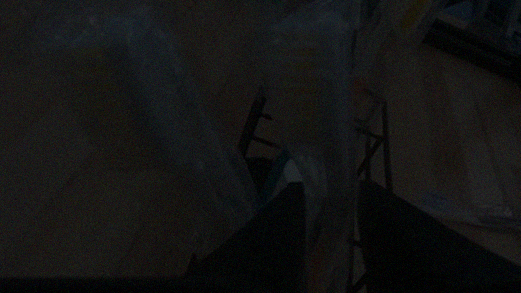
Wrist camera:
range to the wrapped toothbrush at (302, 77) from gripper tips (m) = 0.03
